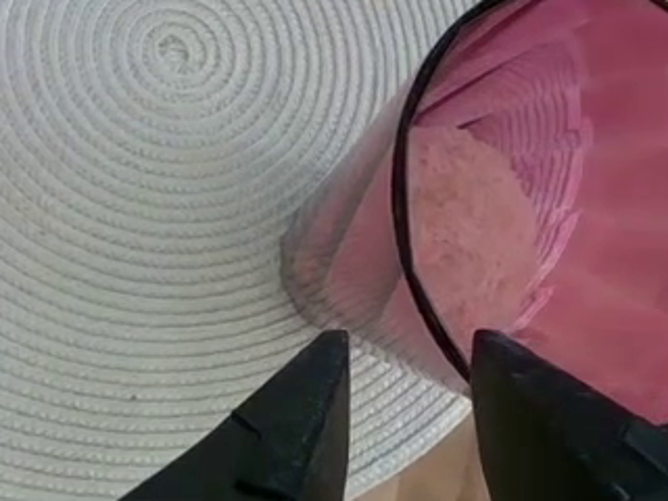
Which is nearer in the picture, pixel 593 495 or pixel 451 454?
pixel 593 495

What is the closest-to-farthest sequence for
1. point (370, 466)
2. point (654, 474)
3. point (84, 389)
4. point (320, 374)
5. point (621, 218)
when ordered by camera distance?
point (654, 474) → point (320, 374) → point (621, 218) → point (84, 389) → point (370, 466)

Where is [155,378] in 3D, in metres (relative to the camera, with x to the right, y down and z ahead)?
(-0.065, 0.047, 0.253)

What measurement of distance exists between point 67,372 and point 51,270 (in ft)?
0.121

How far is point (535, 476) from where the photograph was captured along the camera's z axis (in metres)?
0.079

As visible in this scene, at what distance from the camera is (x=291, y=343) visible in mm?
268

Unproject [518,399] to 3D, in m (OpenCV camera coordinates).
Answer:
(0.023, 0.018, 0.083)

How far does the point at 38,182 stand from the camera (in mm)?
249

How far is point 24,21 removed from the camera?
254 millimetres

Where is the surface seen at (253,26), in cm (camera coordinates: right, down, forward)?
(-3.2, -9.1, 27.8)

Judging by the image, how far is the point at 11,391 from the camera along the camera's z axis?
23.9 centimetres

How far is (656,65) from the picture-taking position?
0.484 ft

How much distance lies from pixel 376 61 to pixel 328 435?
24.0 centimetres

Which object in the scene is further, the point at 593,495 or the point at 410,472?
the point at 410,472

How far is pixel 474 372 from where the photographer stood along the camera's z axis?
0.102 meters

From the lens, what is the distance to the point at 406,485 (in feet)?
0.903

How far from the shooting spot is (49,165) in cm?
25.1

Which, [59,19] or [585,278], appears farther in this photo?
[59,19]

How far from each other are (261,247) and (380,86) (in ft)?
0.284

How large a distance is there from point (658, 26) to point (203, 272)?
0.178m

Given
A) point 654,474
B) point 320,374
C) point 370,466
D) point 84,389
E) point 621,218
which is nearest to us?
point 654,474

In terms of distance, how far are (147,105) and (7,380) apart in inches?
4.38
